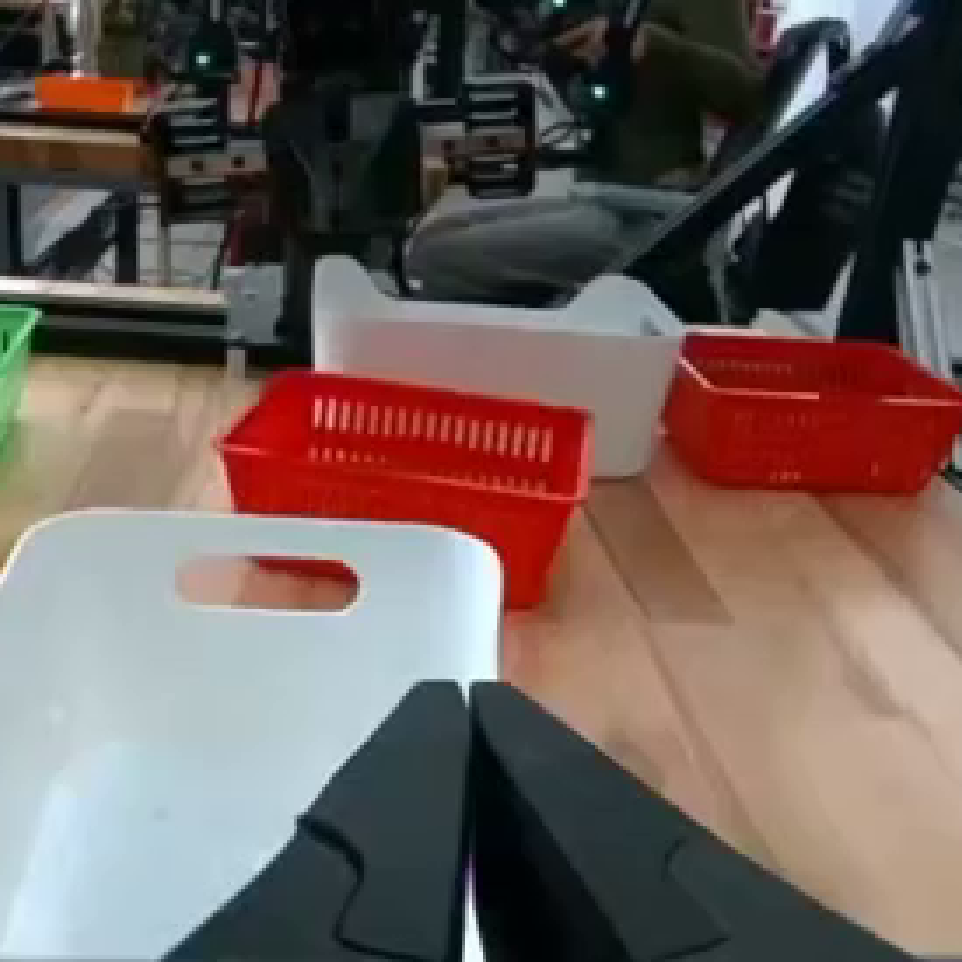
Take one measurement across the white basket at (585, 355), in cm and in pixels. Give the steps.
Real span: about 20.9 cm
Edges: (321, 264), (663, 397)
Apparent span = sqrt((663 - 321)^2 + (397 - 264)^2) = 367 px
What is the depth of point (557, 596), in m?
0.490
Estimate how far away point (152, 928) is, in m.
0.306
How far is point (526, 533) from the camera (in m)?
0.464
